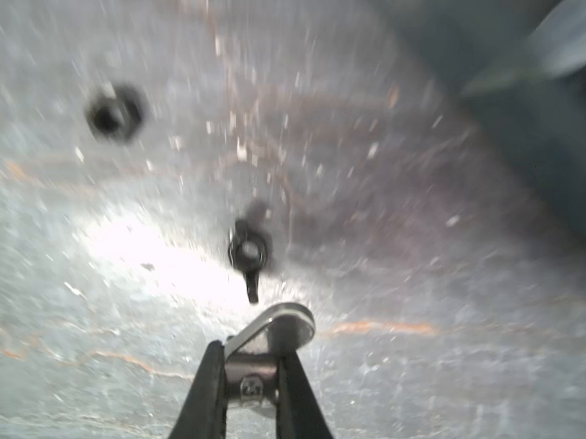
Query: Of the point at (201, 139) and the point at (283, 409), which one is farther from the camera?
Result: point at (201, 139)
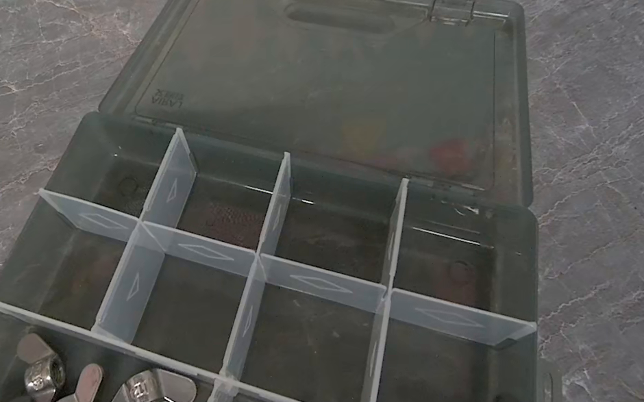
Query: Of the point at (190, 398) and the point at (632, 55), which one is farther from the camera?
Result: point at (632, 55)
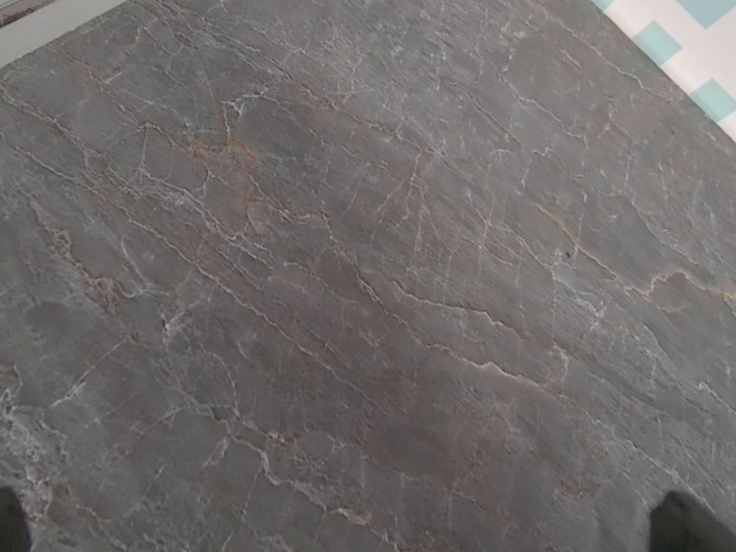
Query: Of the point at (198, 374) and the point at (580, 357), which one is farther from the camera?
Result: point at (580, 357)
